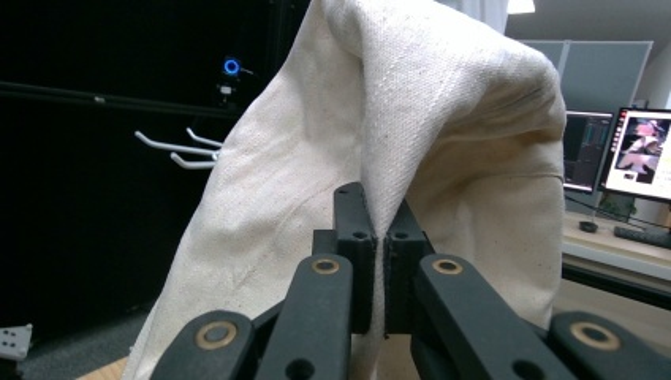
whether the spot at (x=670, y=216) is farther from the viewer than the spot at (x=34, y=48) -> yes
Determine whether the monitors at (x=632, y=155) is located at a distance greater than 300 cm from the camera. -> no
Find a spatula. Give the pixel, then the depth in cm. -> I don't see a spatula.
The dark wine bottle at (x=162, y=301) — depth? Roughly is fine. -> This photo doesn't show any dark wine bottle.
